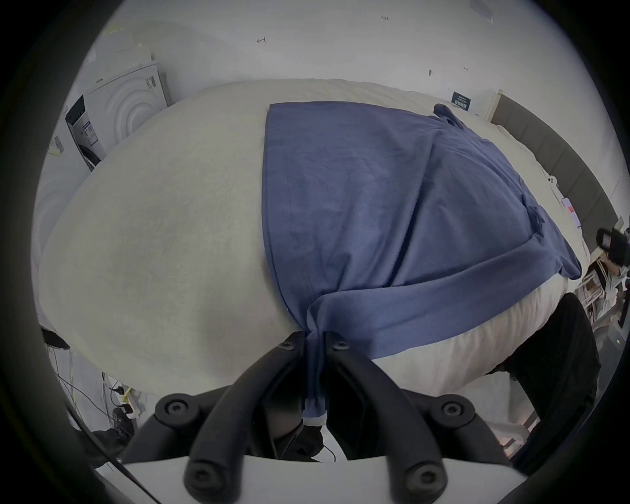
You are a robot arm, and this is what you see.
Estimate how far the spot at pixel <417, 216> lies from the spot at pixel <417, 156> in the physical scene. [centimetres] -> ~12.0 centimetres
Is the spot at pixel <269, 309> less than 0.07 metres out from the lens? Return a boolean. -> False
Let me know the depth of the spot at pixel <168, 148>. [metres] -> 0.235 metres or so.
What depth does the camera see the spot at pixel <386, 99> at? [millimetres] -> The spot at pixel <386, 99> sits about 421 millimetres away.
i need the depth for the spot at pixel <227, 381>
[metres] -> It's roughly 0.091 metres from the lens.
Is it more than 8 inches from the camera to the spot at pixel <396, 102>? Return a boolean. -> True
